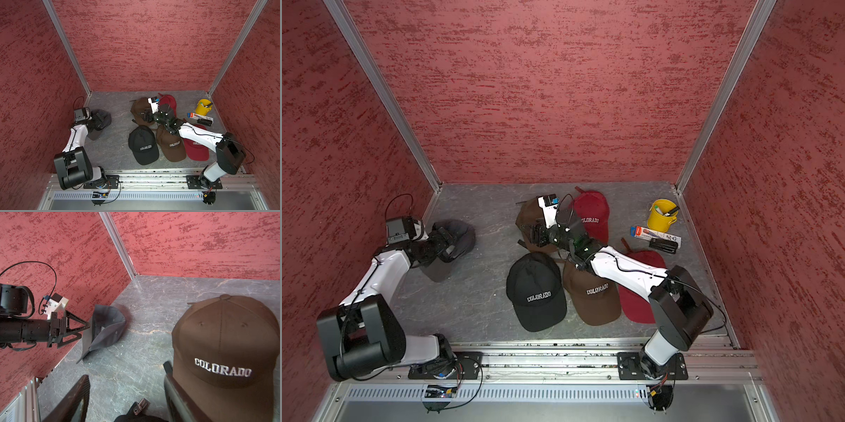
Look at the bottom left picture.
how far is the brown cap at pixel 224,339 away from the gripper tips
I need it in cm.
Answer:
17.6 cm
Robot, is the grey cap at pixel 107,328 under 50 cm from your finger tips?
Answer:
Yes
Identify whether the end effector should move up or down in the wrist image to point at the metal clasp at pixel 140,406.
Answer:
Down
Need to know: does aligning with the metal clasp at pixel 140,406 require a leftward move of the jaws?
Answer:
No
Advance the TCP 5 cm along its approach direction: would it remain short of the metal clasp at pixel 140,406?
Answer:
Yes
